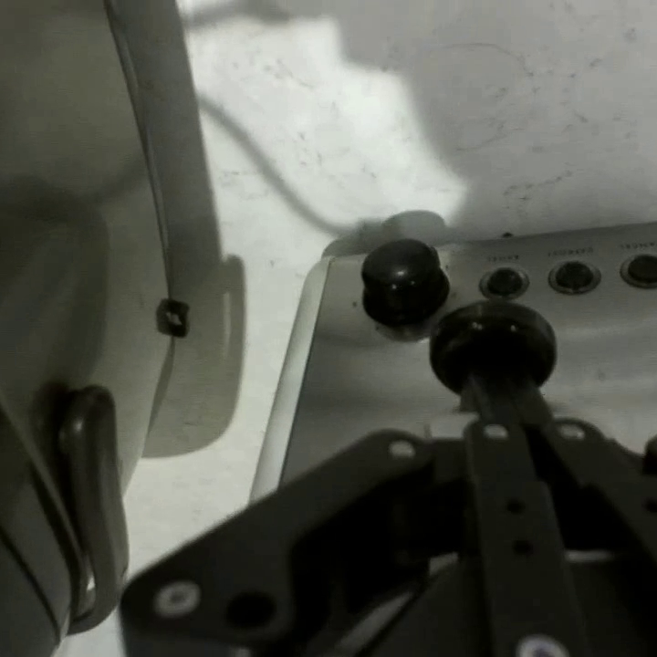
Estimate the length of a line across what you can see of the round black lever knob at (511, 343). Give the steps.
True span ≈ 3.2 cm
Edge pixels: (429, 350), (556, 340)
Span in pixels = √((556 - 429)² + (350 - 340)²) = 127 px
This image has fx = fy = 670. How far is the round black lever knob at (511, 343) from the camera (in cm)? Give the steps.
Depth = focal length · true span / span in pixels = 670 · 3.2 / 127 = 16.9 cm
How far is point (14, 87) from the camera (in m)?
0.140
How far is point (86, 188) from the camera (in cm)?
17.3
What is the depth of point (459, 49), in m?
0.213
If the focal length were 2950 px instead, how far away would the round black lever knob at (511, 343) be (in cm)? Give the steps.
Depth = focal length · true span / span in pixels = 2950 · 3.2 / 127 = 74.3 cm
